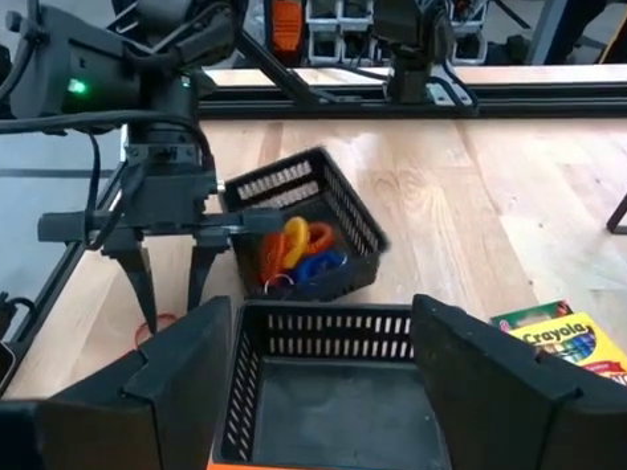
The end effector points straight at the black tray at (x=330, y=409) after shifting 2.6 centimeters to the right and 16.1 centimeters down.
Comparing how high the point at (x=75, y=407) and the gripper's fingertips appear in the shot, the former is lower.
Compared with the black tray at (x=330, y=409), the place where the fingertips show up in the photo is higher.
